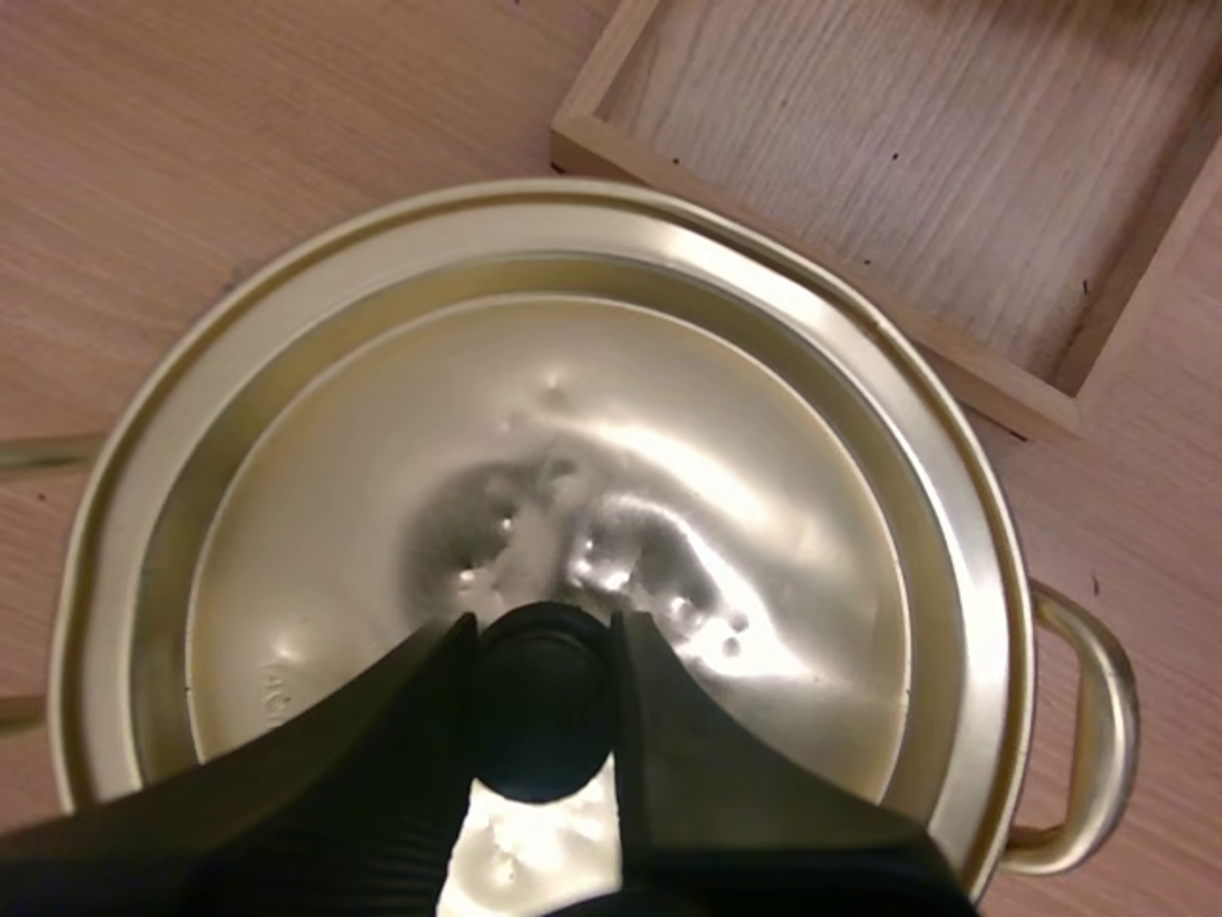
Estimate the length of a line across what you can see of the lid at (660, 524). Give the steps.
Actual size ≈ 16.0 cm
Edges: (97, 470), (1020, 559)
Size in pixels = √((1020 - 97)² + (559 - 470)²) = 927 px
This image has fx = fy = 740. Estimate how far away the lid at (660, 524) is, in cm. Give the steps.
Distance from the camera = focal length · actual size / size in pixels = 740 · 16.0 / 927 = 12.8 cm
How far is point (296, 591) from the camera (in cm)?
13.8
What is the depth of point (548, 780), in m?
0.117
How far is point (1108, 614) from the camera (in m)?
0.220
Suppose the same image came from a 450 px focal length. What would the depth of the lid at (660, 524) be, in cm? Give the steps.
Distance from the camera = focal length · actual size / size in pixels = 450 · 16.0 / 927 = 7.8 cm
